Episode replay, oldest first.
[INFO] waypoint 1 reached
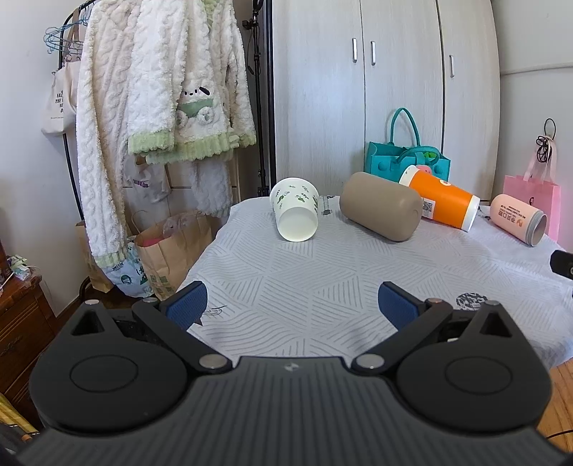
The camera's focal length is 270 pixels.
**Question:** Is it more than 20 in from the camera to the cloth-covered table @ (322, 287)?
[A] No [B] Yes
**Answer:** [A] No

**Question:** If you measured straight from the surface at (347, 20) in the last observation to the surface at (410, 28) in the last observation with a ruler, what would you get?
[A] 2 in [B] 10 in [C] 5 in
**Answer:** [B] 10 in

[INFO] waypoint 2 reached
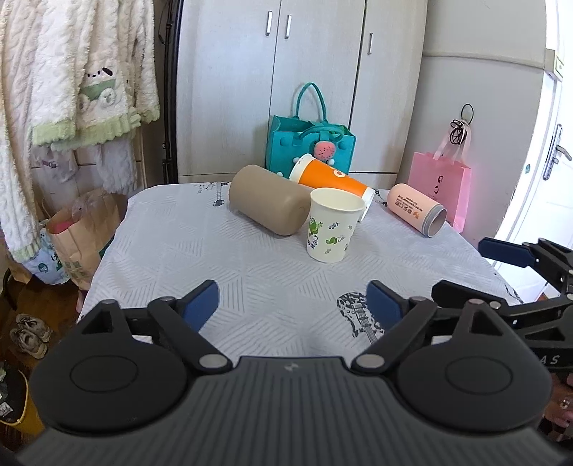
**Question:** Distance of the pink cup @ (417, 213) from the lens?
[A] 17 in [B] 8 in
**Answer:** [A] 17 in

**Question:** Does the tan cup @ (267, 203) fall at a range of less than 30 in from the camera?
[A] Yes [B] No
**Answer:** [A] Yes

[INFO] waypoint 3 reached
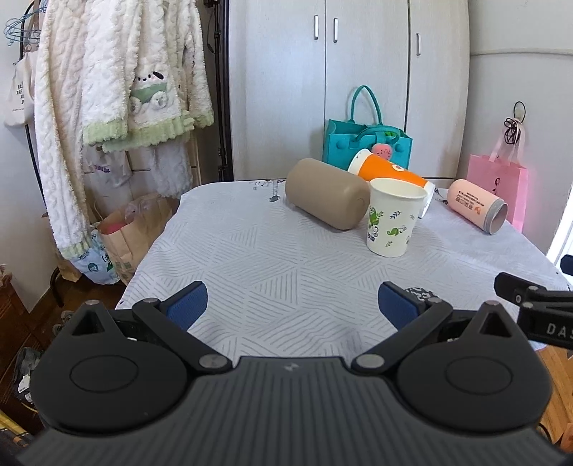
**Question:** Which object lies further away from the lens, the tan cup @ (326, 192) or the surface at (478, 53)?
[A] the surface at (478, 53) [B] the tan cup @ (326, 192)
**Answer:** [A] the surface at (478, 53)

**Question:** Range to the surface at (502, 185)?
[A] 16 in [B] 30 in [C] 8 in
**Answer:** [B] 30 in

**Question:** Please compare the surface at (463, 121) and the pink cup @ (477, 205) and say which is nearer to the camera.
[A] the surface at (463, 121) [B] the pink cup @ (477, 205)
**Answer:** [B] the pink cup @ (477, 205)

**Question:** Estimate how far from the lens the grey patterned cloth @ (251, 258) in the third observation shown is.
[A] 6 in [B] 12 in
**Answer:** [B] 12 in

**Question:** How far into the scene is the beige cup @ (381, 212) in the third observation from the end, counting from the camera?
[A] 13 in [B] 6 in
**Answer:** [A] 13 in

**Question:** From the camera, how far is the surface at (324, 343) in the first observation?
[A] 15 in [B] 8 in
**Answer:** [B] 8 in

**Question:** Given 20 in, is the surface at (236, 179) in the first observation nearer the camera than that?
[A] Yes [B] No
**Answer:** [B] No

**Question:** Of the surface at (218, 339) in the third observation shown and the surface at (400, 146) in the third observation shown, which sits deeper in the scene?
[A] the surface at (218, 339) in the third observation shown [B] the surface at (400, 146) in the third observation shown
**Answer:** [B] the surface at (400, 146) in the third observation shown

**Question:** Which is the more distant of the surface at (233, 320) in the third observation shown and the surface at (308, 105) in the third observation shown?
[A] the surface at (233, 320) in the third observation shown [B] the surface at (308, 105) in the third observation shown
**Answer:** [B] the surface at (308, 105) in the third observation shown

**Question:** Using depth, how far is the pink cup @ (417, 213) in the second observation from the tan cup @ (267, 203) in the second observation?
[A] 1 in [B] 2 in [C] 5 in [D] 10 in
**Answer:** [D] 10 in

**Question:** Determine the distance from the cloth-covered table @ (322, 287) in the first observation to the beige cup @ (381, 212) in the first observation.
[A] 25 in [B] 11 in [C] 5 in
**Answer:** [C] 5 in

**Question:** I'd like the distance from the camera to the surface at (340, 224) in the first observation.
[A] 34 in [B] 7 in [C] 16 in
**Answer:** [C] 16 in

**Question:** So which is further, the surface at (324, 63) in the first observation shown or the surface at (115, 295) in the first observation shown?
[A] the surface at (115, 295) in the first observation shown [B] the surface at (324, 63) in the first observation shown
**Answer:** [A] the surface at (115, 295) in the first observation shown

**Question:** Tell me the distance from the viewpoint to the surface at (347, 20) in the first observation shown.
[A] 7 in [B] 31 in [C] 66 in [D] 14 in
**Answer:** [B] 31 in

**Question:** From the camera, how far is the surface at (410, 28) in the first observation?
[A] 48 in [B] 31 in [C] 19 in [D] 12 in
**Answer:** [B] 31 in

